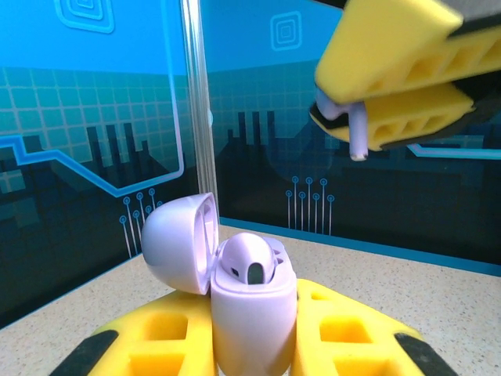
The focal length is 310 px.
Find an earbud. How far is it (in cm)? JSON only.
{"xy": [247, 258], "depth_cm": 6.6}
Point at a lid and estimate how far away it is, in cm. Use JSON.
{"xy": [180, 235], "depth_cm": 6.6}
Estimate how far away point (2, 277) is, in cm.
50.0
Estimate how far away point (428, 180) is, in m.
0.613
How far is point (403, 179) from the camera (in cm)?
63.7
